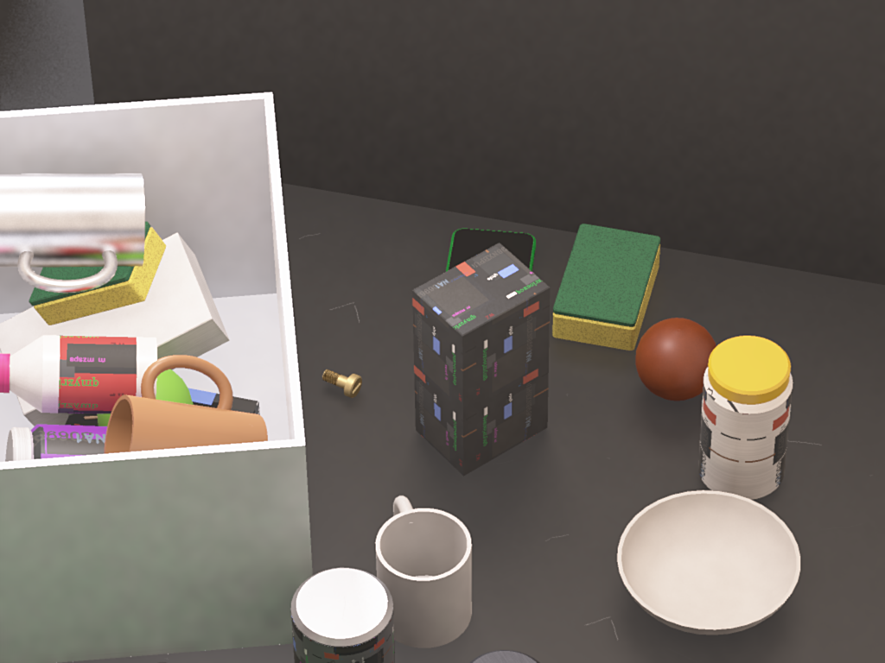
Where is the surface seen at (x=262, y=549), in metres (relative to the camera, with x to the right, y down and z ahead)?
(-0.132, 0.160, 2.514)

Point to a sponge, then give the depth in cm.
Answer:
(606, 287), 281.0 cm

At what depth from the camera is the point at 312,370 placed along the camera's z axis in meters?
2.794

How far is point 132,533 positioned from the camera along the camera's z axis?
248.7 cm

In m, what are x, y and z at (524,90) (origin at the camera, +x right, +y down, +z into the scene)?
(0.075, -0.221, 3.139)

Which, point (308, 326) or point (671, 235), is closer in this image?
point (308, 326)

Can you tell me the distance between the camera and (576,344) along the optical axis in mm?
2812

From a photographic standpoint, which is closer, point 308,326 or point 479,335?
point 479,335

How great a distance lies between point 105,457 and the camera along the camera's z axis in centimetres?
243.2

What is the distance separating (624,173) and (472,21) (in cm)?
21.3

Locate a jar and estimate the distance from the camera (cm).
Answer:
(745,417), 261.5 cm

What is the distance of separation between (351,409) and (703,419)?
11.63 inches

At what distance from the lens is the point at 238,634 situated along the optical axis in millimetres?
2580

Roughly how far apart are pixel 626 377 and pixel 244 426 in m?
0.392

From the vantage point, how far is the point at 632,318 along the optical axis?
2784 mm

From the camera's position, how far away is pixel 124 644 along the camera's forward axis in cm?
257.6

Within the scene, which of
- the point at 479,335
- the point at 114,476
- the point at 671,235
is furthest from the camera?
the point at 671,235

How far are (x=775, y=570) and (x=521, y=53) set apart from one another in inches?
26.68

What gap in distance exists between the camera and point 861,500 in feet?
8.824
